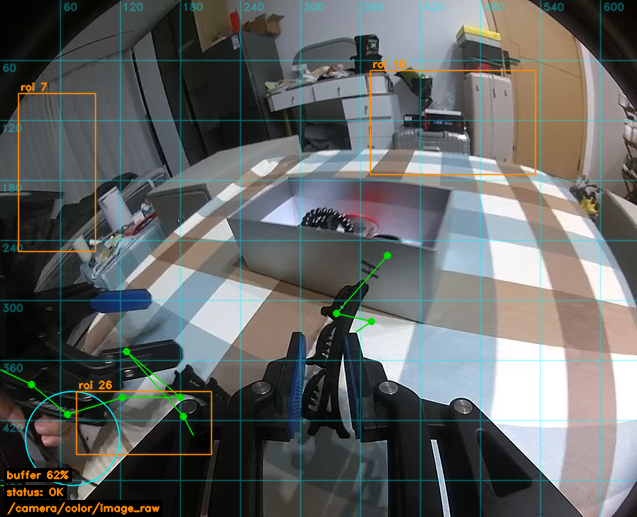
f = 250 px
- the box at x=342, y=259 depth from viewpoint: 16.6 cm
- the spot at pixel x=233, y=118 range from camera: 175.9 cm
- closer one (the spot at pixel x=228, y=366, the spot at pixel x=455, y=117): the spot at pixel x=228, y=366
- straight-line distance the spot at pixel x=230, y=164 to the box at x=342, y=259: 51.2 cm
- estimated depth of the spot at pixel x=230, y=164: 52.9 cm
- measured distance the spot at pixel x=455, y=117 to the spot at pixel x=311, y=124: 129.9 cm
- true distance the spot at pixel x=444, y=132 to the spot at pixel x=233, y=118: 173.9 cm
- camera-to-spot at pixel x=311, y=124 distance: 187.7 cm
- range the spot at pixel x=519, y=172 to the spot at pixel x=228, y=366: 57.0 cm
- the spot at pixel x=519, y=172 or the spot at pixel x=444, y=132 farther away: the spot at pixel x=444, y=132
